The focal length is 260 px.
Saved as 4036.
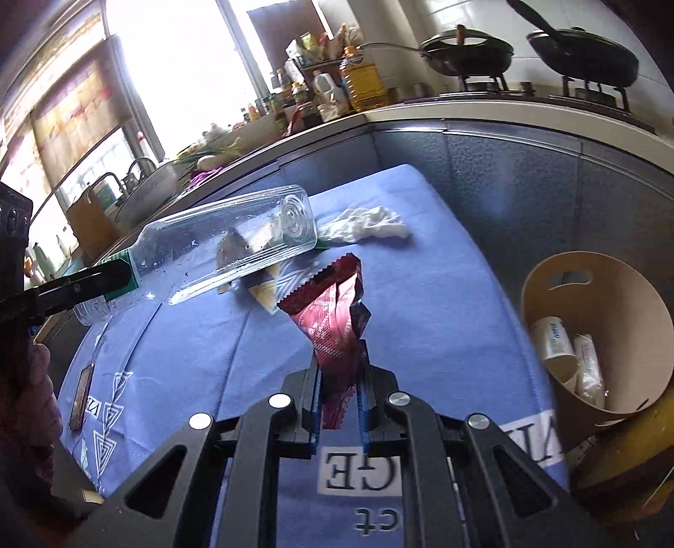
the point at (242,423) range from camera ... 6.5 cm
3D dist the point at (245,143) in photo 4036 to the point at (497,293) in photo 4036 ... 130.3 cm
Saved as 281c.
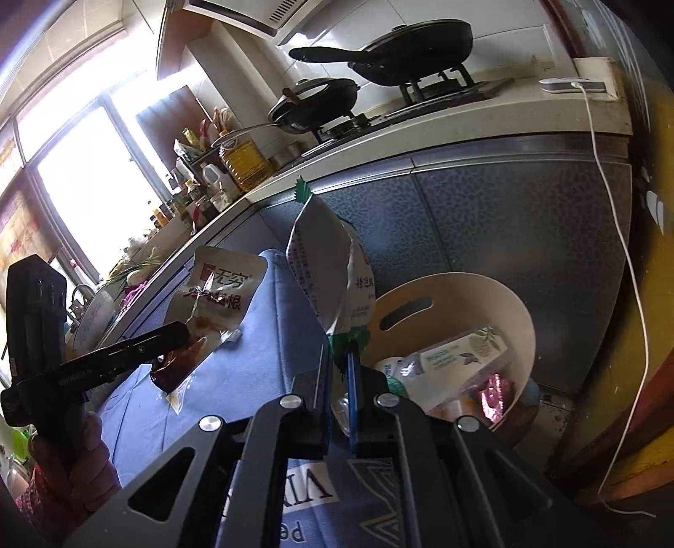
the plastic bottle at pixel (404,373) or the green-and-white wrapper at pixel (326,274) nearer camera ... the green-and-white wrapper
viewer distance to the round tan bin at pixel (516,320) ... 21.1 cm
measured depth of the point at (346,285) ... 11.4 cm
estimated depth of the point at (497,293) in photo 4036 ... 17.6 cm
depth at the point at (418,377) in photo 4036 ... 16.4 cm
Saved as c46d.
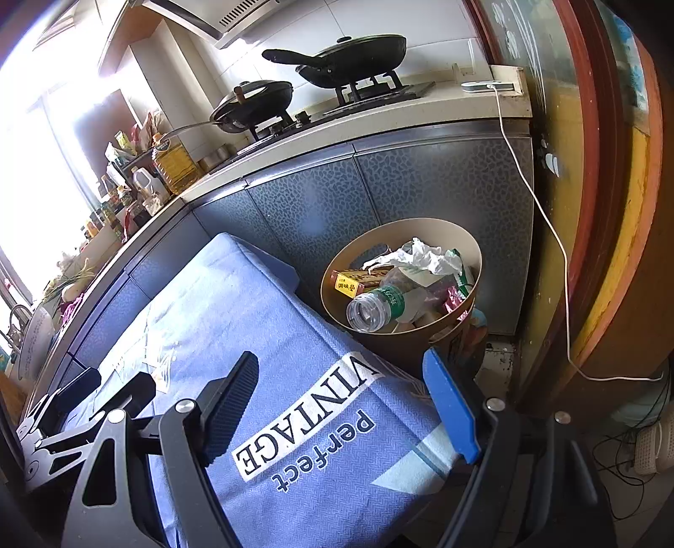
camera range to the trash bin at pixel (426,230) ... 37.5 cm
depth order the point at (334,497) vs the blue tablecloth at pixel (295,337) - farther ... the blue tablecloth at pixel (295,337)
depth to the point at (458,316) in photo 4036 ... 17.7 cm
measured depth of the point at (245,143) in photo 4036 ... 108.5 cm
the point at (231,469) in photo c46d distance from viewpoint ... 18.4 cm
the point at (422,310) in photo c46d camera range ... 30.9 cm
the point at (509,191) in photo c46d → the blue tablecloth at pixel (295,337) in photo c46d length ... 46.8 cm
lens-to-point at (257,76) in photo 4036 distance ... 100.8 cm
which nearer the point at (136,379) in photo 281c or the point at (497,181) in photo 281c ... the point at (497,181) in photo 281c
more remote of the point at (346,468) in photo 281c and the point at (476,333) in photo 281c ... the point at (476,333) in photo 281c
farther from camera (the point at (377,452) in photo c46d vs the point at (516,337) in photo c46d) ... the point at (516,337) in photo c46d
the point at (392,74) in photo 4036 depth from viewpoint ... 91.8 cm
